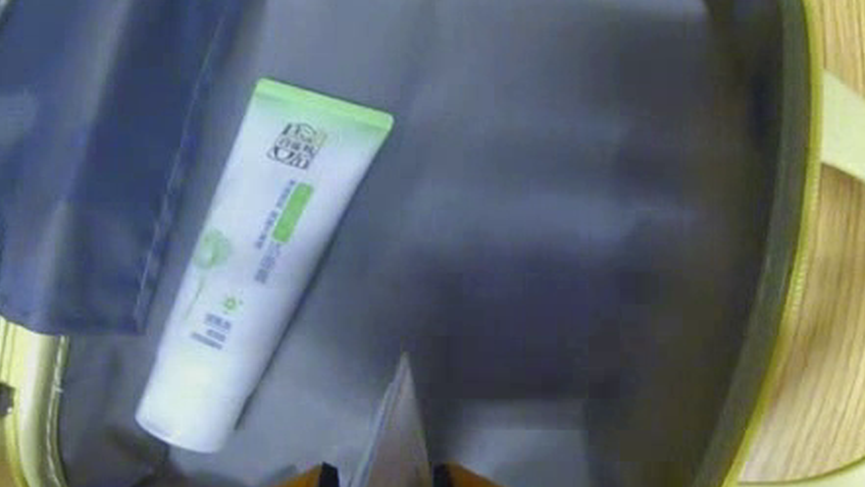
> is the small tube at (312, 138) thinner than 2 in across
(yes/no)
yes
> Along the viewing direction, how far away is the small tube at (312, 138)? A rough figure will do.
22 cm.
